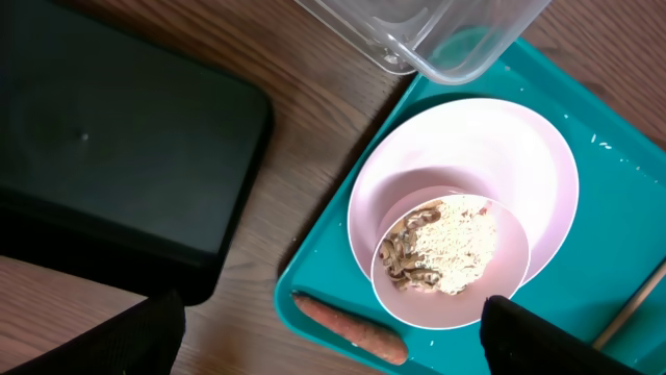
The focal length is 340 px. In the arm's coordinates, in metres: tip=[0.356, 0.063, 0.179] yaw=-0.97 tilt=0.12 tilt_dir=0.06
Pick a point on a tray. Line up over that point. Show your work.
Tray: at (611, 253)
Where the gripper would land: (318, 150)
Offset right in the picture ≈ 0.277 m
Offset up in the picture ≈ -0.101 m
Picture right, in the arm's axes = (cos(yaw), sin(yaw)) = (cos(-0.97), sin(-0.97)) = (0.565, -0.825)
Picture up, in the arm's axes = (-sin(yaw), cos(yaw)) = (0.825, 0.565)
Move = offset right * picture right + offset up * picture up = 0.277 * (0.565, -0.825) + (-0.101) * (0.825, 0.565) = (0.073, -0.286) m
New position = tip + move = (0.356, 0.063) + (0.073, -0.286) = (0.429, -0.223) m
Length of the move = sqrt(0.073^2 + (-0.286)^2) = 0.295 m
Lined up before moving (within 0.02 m)? 0.295 >= 0.02, so no
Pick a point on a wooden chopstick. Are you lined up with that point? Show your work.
Wooden chopstick: at (648, 285)
Where the gripper would land: (318, 150)
Offset right in the picture ≈ 0.327 m
Offset up in the picture ≈ -0.140 m
Picture right, in the arm's axes = (cos(yaw), sin(yaw)) = (cos(-0.97), sin(-0.97)) = (0.565, -0.825)
Picture up, in the arm's axes = (-sin(yaw), cos(yaw)) = (0.825, 0.565)
Move = offset right * picture right + offset up * picture up = 0.327 * (0.565, -0.825) + (-0.140) * (0.825, 0.565) = (0.069, -0.349) m
New position = tip + move = (0.356, 0.063) + (0.069, -0.349) = (0.425, -0.286) m
Length of the move = sqrt(0.069^2 + (-0.349)^2) = 0.356 m
Lined up (within 0.02 m)? 0.356 >= 0.02, so no
